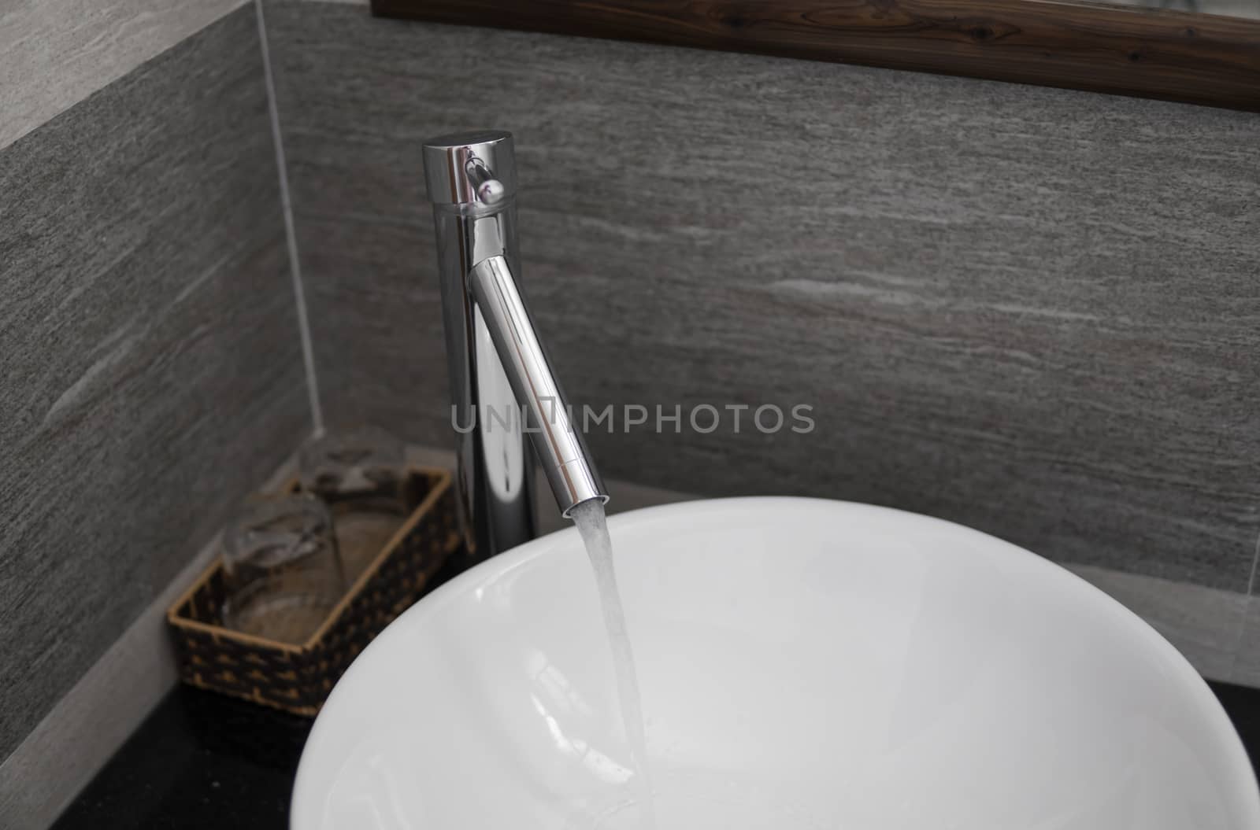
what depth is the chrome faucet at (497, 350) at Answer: 1.13 meters
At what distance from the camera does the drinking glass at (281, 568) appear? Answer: 1.35 meters
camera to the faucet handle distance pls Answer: 1.12 meters
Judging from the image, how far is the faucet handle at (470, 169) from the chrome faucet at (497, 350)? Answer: 0.10 meters
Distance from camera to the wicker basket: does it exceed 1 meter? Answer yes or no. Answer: Yes
